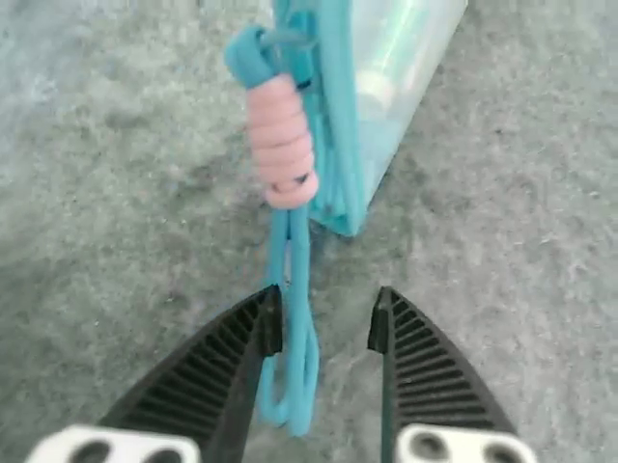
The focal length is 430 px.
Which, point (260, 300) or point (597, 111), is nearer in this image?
point (260, 300)

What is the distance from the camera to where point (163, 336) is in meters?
0.157

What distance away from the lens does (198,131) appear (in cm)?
18.0

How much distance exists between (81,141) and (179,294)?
2.69 inches

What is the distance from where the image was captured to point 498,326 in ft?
0.676

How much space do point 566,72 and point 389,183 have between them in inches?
6.09

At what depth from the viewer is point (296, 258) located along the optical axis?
0.445 feet

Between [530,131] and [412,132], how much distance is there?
0.077 meters

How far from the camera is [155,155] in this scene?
172 millimetres

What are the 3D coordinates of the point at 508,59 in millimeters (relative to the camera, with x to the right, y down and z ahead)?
(110, -101, 254)

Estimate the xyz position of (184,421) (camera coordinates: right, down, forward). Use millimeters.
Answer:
(-25, 35, 81)

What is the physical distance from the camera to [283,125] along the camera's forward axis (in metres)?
0.112

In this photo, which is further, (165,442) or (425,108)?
(425,108)

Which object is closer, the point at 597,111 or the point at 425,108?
the point at 425,108

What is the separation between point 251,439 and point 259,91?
0.399 feet

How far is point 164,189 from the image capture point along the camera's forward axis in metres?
0.170

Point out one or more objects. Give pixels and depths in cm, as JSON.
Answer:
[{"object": "pink ribbed bead", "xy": [282, 146], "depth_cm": 11.5}]

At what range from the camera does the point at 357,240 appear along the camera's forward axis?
192 mm
